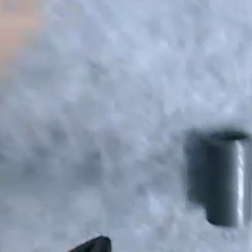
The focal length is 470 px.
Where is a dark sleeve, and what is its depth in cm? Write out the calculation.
Pixel: (225, 176)
Endpoints: (228, 130), (228, 227)
Apparent span = 227 - 130 = 97 px
Physical span ≈ 3.7 cm
Depth = focal length × physical span / apparent span = 470 × 3.7 / 97 = 17.9 cm
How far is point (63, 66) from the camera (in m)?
0.175
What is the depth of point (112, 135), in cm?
18.3
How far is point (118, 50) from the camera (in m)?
0.172
